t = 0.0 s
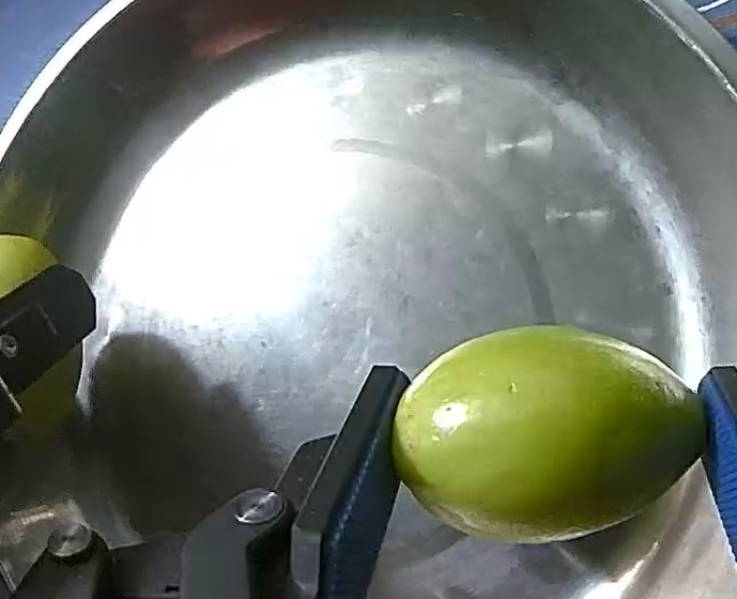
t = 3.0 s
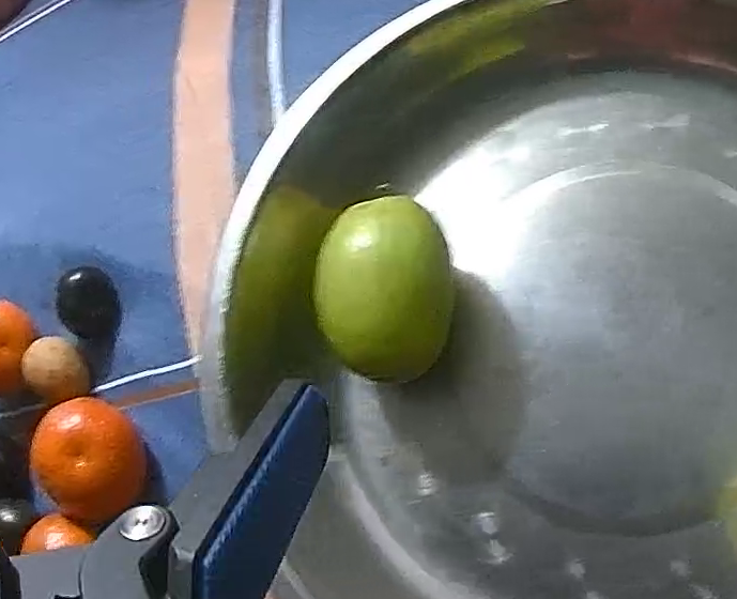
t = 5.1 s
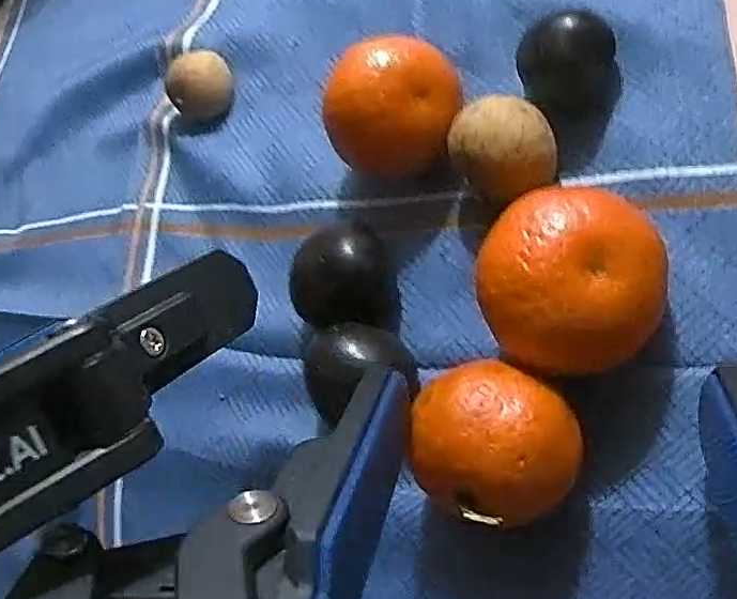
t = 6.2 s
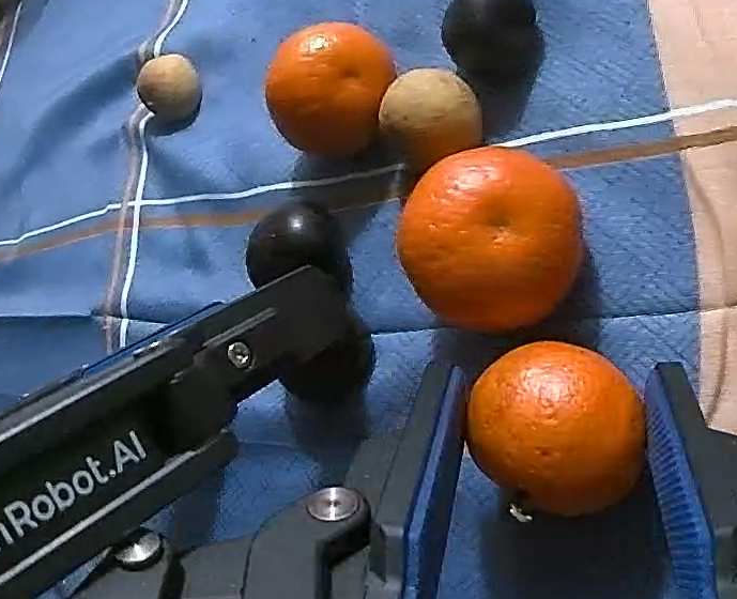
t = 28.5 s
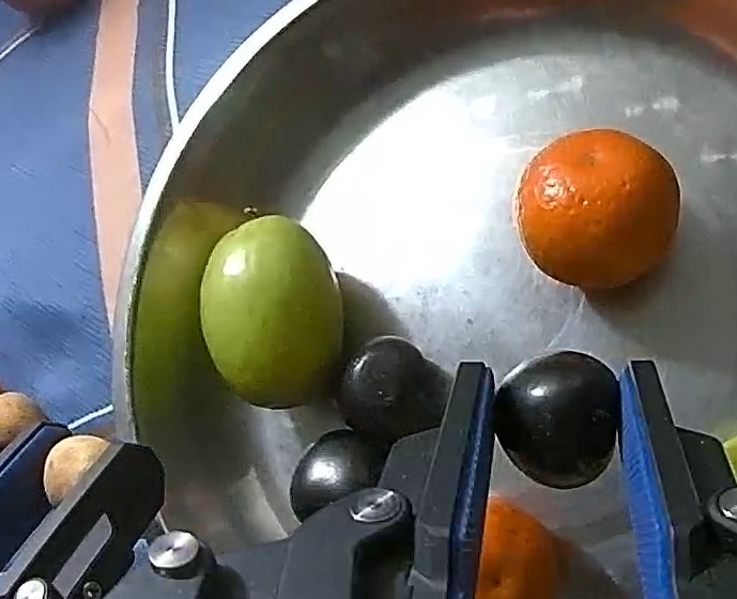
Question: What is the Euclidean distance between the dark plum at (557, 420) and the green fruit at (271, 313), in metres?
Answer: 0.080

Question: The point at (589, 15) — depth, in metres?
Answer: 0.175

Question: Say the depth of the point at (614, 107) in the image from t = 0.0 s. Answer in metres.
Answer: 0.152

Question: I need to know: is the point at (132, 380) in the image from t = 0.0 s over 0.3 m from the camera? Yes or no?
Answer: no

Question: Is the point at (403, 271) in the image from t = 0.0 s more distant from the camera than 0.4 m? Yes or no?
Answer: no

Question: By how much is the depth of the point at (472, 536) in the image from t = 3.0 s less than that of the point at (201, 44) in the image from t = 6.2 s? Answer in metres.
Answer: 0.065

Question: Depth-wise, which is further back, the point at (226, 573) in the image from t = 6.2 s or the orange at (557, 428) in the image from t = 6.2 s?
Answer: orange at (557, 428) in the image from t = 6.2 s

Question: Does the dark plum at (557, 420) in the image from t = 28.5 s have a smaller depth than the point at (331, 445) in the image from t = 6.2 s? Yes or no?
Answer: yes

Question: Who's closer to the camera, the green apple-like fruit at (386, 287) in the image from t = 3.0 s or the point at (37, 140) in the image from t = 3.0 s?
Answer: green apple-like fruit at (386, 287) in the image from t = 3.0 s

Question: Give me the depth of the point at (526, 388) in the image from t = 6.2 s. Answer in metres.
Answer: 0.110

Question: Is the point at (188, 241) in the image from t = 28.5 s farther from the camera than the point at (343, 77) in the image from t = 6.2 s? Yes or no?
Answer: yes

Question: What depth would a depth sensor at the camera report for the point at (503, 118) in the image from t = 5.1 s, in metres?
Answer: 0.143

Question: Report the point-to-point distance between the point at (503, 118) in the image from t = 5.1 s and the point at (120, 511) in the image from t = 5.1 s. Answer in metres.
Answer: 0.176

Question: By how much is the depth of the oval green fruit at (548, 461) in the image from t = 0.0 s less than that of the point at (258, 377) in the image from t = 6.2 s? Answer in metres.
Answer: 0.044

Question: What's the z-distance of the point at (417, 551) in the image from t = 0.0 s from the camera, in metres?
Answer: 0.154

